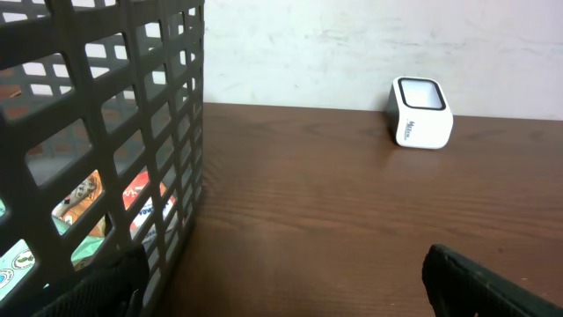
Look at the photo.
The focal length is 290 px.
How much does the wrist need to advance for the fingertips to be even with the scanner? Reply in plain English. The along-axis distance from the fingertips to the scanner works out to 380 mm.
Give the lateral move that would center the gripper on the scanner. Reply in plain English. Measured left/right from the fingertips, the scanner sits 226 mm right.
